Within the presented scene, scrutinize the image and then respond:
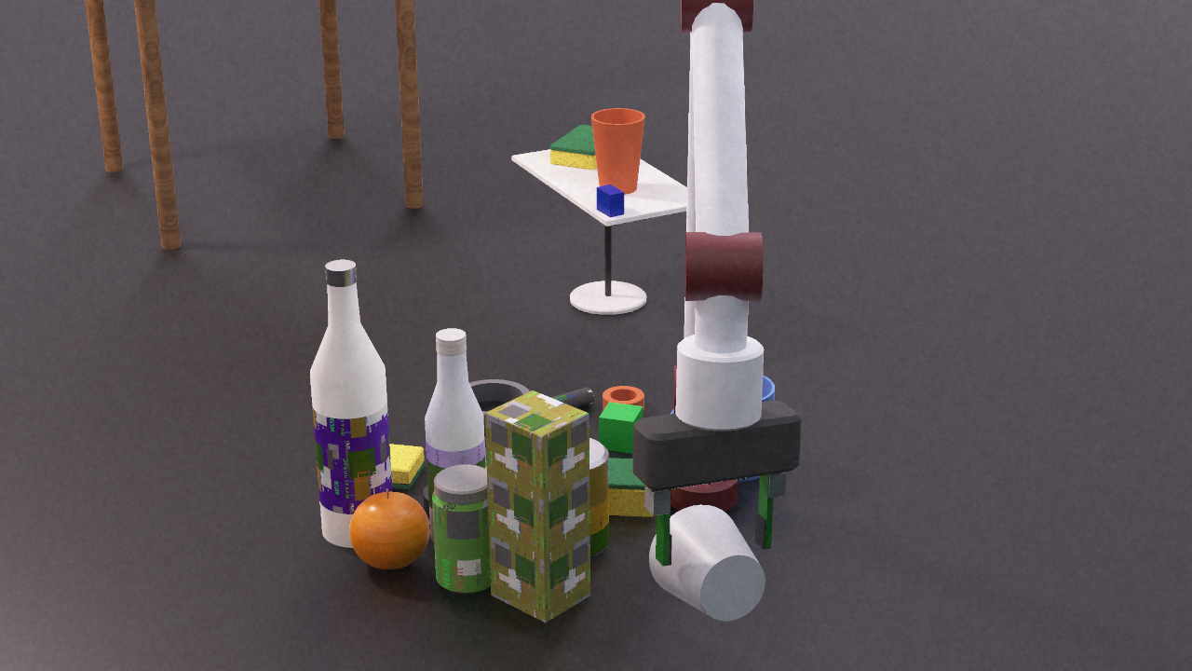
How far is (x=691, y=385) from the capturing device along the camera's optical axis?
1560 mm

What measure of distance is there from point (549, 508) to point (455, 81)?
1843 mm

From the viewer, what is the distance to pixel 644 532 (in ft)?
6.307

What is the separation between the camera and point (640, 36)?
3.718m

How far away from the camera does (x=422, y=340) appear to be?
2.368m

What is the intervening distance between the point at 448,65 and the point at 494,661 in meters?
2.012

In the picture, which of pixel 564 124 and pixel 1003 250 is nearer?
pixel 1003 250

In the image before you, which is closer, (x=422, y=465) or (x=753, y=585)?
(x=753, y=585)

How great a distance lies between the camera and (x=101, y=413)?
218.3 centimetres

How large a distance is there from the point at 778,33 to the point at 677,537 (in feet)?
7.437

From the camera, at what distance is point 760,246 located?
152.9cm

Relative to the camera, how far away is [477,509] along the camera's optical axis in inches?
69.77

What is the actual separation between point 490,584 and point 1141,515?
702mm

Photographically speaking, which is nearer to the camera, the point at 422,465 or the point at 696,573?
the point at 696,573

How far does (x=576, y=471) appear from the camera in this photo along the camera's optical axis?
173.7 centimetres

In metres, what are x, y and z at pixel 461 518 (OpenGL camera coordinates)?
(-0.131, -0.178, -1.772)

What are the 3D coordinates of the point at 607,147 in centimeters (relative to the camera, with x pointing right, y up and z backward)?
(1.5, 23.8, -232.0)
